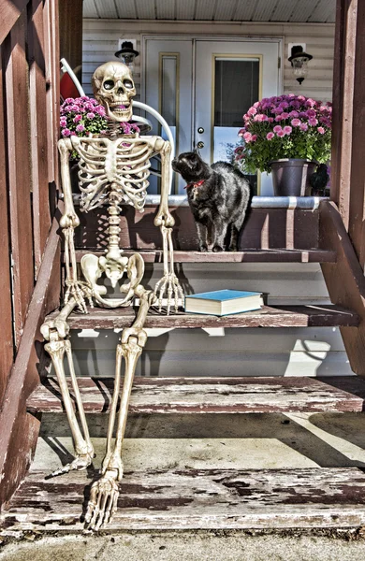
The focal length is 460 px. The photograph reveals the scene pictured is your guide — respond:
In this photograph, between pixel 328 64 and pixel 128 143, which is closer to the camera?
pixel 128 143

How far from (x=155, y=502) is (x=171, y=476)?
0.16 metres

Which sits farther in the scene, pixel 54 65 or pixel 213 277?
pixel 213 277

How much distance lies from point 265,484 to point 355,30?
193 cm

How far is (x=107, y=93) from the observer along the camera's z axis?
5.74ft

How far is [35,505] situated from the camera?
128 centimetres

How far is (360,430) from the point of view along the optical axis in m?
2.17

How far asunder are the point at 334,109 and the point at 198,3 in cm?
383

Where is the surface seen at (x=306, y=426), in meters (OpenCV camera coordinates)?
(0.58, 0.69, 2.19)

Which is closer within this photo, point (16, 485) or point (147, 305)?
point (16, 485)

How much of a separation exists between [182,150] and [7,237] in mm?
4384

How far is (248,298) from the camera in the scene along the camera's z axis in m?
1.84

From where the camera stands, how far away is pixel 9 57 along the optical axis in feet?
5.01

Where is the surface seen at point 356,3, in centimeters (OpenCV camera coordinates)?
(76, -122, 203)

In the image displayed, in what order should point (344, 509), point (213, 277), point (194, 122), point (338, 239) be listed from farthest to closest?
point (194, 122), point (213, 277), point (338, 239), point (344, 509)

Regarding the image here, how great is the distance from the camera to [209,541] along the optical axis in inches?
48.7

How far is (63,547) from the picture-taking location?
1.22m

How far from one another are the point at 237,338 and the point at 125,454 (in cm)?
110

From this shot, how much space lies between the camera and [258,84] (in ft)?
18.3

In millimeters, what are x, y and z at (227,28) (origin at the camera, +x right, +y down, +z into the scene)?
(538, -2992, 5496)

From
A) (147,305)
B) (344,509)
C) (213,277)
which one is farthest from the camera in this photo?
(213,277)

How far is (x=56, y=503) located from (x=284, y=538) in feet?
2.07

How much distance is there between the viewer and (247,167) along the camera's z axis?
123 inches
